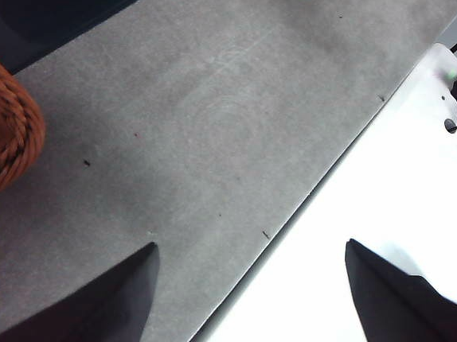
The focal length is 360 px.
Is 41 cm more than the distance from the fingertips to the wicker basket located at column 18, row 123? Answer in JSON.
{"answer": true}
